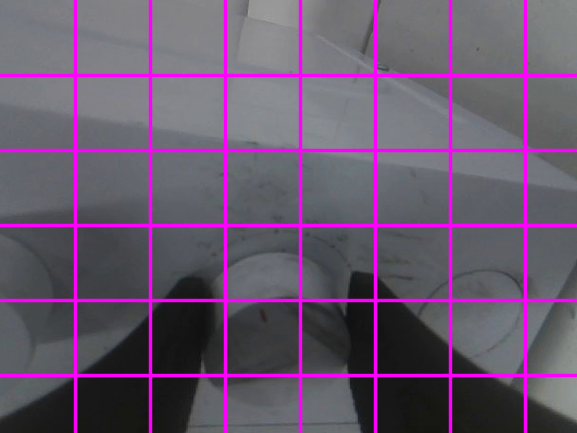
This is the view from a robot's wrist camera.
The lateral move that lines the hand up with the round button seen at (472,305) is 63 mm to the right.
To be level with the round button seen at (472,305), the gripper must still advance 23 mm.
